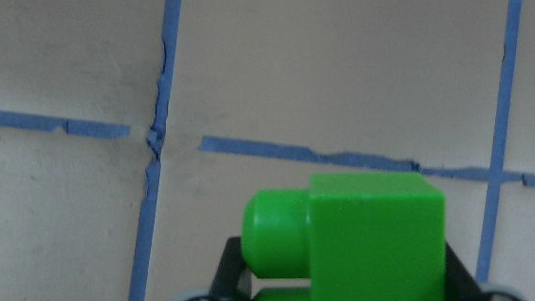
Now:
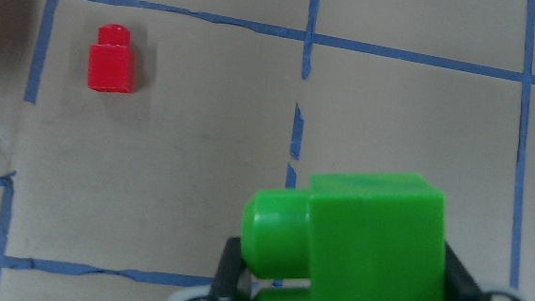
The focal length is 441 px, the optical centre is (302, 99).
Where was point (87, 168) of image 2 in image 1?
out of view
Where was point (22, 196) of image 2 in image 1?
out of view
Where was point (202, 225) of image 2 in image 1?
[48, 47]
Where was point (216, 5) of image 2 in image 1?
out of view
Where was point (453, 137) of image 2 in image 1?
out of view
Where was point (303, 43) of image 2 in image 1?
out of view
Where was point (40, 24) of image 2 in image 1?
out of view
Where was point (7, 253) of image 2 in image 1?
out of view
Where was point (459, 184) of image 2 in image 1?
out of view
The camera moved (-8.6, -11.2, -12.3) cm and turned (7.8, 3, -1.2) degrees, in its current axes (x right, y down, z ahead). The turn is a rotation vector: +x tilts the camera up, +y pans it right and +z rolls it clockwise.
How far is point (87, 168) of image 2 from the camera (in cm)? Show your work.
Same point in image 1: out of view, so can't triangulate
Depth by eye ≈ 38.6 cm
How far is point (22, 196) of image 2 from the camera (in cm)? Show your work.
Same point in image 1: out of view, so can't triangulate
Depth by eye ≈ 37.5 cm
